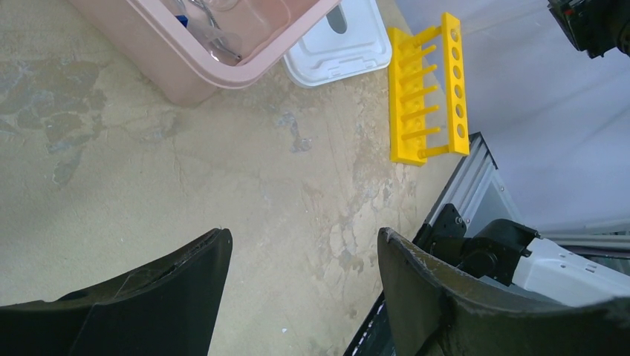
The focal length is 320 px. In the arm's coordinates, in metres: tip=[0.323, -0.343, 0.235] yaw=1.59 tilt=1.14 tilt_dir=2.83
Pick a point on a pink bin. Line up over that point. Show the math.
Pink bin: at (137, 22)
Going straight down, the gripper lands at: (188, 240)
Offset right in the picture ≈ -0.073 m
Offset up in the picture ≈ 0.144 m
Picture right, in the arm's axes = (cos(yaw), sin(yaw)) = (cos(1.59), sin(1.59)) = (-0.019, 1.000)
Picture up, in the arm's axes = (-sin(yaw), cos(yaw)) = (-1.000, -0.019)
Move = offset right × picture right + offset up × picture up = -0.073 × (-0.019, 1.000) + 0.144 × (-1.000, -0.019) = (-0.143, -0.076) m
Goal = tip + move = (0.323, -0.343) + (-0.143, -0.076) = (0.180, -0.419) m
Length of the move = √((-0.143)² + (-0.076)²) = 0.162 m
Lined up before the move (within 0.02 m)? 0.162 ≥ 0.02, so no
